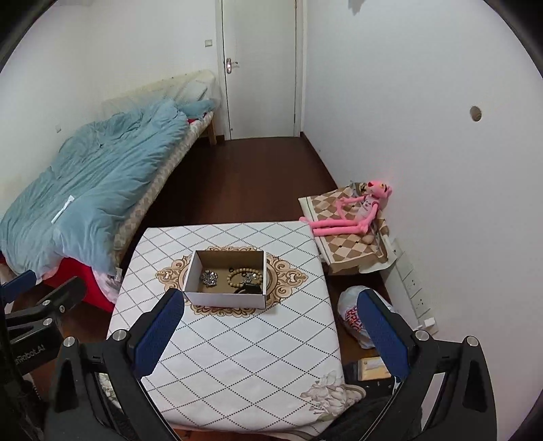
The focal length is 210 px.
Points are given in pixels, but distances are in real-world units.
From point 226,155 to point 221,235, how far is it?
5.493 feet

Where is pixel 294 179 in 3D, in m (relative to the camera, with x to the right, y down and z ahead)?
(0.201, -0.425, 1.701)

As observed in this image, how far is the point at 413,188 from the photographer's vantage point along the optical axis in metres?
0.641

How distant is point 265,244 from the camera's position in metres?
0.604

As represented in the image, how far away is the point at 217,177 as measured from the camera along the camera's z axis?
5.715 ft

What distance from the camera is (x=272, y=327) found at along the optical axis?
0.428m

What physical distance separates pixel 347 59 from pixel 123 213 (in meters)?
1.441

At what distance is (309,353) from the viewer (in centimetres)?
38.1

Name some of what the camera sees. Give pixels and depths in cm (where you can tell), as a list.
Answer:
- diamond-pattern cloth [237,356]: 37.9 cm
- tan bead bracelet [245,274]
- pink plush toy [353,213]: 102.7 cm
- plastic bag [354,315]
- small white cardboard box [225,298]: 42.6 cm

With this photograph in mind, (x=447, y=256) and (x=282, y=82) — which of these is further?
(x=282, y=82)

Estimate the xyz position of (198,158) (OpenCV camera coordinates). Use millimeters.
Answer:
(-754, -761, 2037)

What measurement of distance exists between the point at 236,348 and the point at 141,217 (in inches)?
27.10

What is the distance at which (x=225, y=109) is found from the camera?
2114 millimetres

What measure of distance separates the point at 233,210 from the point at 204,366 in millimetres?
1144

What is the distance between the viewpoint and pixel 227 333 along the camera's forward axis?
416 mm

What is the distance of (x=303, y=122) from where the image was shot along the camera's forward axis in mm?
2277

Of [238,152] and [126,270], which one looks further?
[238,152]
